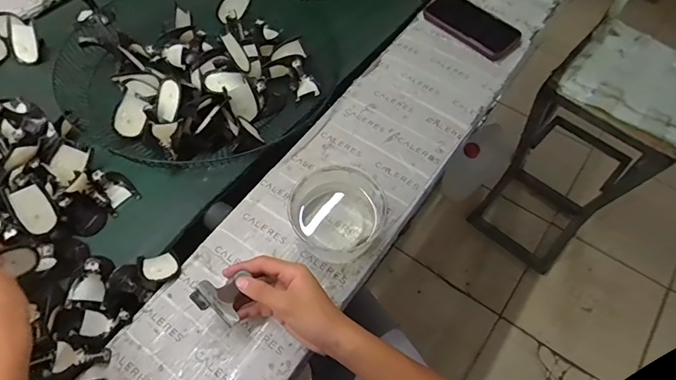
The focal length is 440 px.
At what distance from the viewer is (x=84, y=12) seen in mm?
815

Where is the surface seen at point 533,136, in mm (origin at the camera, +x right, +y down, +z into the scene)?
(551, -149, 1238)

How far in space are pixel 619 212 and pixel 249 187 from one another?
1362 millimetres

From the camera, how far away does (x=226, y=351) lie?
499mm

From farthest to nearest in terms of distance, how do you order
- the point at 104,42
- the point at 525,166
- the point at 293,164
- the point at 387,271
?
the point at 525,166, the point at 387,271, the point at 104,42, the point at 293,164

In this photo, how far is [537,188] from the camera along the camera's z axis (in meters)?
1.61

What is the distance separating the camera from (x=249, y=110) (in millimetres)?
688

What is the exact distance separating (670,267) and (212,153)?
1.55 meters

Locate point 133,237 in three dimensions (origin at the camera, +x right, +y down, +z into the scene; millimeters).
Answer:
(-281, 66, 595)

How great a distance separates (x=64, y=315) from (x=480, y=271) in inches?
48.04

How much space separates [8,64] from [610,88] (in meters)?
1.14

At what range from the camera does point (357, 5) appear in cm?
86.6

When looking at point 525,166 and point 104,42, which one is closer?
point 104,42

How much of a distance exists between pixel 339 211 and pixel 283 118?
0.22m

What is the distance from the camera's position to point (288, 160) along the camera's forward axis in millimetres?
627

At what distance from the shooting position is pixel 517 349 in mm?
1296

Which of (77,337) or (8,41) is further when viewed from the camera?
(8,41)

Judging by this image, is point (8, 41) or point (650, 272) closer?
point (8, 41)

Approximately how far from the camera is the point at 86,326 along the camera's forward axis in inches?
20.43

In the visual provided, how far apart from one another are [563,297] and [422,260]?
0.46 m

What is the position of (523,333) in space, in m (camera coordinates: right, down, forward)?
(0.566, 0.441, 1.319)

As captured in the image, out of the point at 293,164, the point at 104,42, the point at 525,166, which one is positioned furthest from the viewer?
the point at 525,166

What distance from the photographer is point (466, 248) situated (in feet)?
4.81
